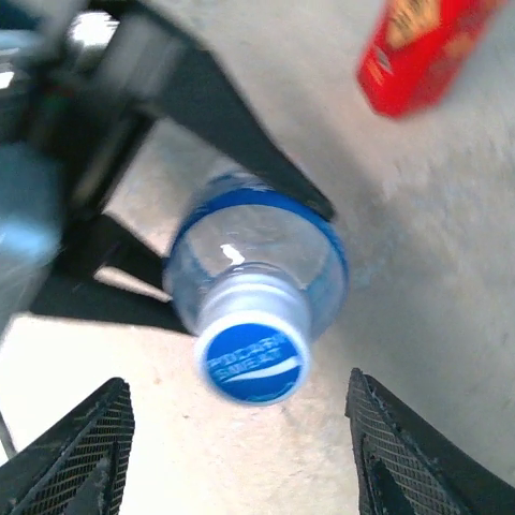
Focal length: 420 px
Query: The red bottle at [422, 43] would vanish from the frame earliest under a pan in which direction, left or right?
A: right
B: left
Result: B
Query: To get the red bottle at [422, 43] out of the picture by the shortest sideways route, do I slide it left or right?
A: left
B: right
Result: B
